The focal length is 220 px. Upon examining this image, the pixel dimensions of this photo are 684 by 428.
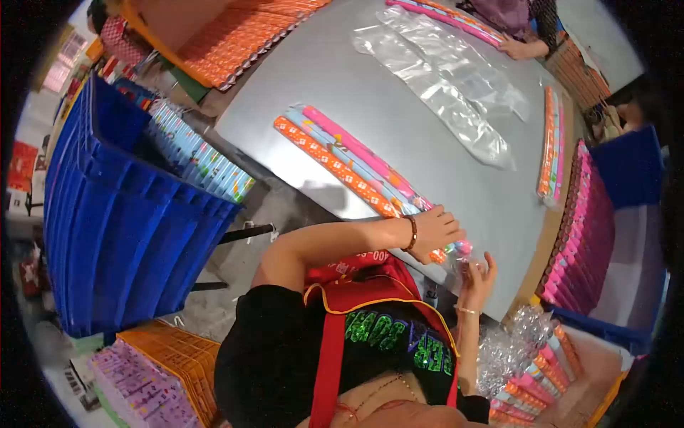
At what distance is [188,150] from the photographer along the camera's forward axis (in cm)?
52.8

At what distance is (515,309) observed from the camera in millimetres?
396

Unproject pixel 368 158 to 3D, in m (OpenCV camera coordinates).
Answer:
(0.051, -0.115, 0.421)

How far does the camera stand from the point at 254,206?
1058mm

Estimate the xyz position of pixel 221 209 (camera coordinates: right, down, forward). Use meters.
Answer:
(-0.279, -0.018, 0.452)

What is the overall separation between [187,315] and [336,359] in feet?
4.407

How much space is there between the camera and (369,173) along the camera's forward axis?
41.8cm

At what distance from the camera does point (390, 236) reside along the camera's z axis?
354 mm

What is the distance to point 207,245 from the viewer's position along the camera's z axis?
1.578 feet

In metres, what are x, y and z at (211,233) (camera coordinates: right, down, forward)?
(-0.324, 0.041, 0.471)

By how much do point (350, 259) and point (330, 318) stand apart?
0.890 ft

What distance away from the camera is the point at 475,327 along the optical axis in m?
0.315

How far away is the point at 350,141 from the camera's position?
0.431 meters

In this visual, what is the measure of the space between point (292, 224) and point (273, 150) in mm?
646

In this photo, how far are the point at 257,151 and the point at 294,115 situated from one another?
4.023 ft

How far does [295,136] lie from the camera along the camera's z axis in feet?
1.465

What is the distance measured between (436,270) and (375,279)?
0.486 ft
